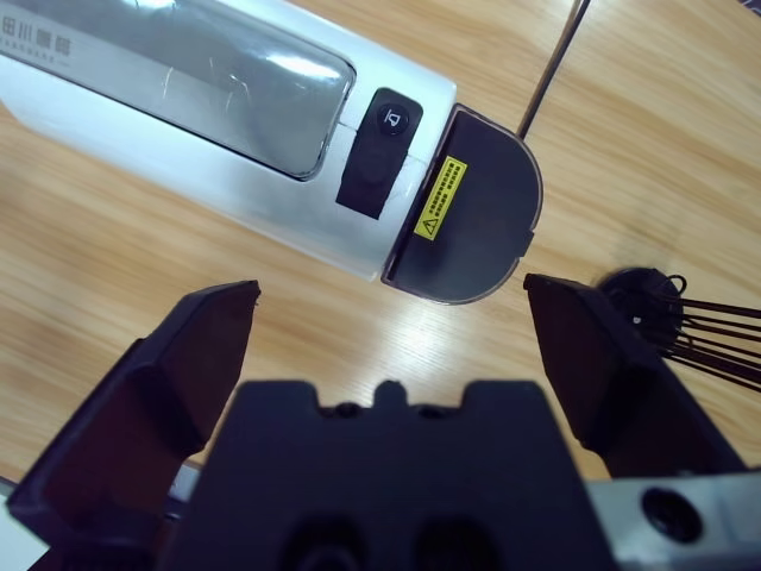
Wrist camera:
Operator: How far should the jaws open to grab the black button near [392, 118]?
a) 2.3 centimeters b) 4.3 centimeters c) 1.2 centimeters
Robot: c)
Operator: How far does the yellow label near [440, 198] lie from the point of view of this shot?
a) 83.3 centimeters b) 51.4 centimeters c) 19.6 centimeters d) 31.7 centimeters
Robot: c)
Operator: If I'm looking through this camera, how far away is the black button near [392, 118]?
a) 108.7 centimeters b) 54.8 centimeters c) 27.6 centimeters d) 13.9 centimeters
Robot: d)
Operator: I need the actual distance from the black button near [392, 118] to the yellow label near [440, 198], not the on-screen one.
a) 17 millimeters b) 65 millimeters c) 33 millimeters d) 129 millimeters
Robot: b)
